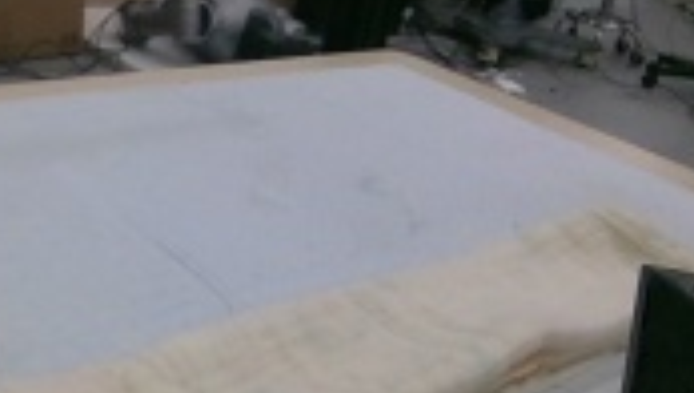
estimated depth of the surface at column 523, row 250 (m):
0.375
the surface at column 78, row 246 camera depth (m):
0.328
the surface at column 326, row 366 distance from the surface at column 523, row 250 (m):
0.136
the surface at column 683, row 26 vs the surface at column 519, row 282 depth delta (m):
4.059
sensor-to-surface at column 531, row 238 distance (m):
0.384
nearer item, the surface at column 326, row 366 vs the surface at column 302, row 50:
surface at column 326, row 366
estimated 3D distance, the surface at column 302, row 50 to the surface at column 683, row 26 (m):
2.553
